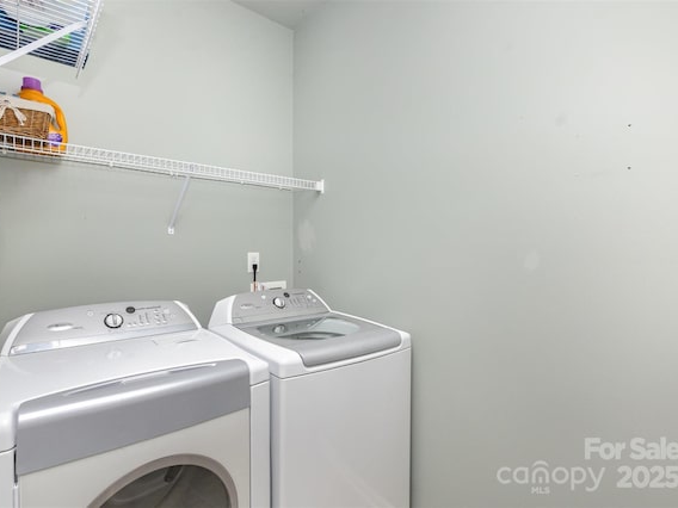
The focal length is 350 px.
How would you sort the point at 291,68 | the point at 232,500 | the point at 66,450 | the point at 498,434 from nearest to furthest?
the point at 66,450 → the point at 232,500 → the point at 498,434 → the point at 291,68

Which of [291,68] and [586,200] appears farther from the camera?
[291,68]

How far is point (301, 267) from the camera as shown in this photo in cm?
209

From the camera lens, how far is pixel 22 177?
1.31 m

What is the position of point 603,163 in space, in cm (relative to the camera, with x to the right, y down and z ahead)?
(76, -26, 104)

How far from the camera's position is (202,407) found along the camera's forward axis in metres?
0.90

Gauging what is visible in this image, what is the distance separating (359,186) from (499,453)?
1.23m

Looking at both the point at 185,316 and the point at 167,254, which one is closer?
the point at 185,316

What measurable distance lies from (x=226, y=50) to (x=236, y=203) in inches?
32.4

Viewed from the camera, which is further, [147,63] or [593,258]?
[147,63]

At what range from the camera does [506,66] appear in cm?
122

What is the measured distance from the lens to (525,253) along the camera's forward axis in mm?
1191

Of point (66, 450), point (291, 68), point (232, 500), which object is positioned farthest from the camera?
point (291, 68)

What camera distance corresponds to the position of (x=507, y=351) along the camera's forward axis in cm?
124

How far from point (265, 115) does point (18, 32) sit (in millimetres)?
1113

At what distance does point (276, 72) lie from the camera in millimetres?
2076

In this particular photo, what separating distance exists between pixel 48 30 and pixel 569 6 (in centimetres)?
169

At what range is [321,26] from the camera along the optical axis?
1924 millimetres

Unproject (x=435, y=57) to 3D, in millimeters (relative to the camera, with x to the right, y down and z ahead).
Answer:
(386, -796, 1423)

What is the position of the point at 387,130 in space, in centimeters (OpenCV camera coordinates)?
(22, -57, 160)

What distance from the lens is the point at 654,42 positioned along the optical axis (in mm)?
964

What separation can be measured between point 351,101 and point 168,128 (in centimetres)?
91

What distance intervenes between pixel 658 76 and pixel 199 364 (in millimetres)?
1478
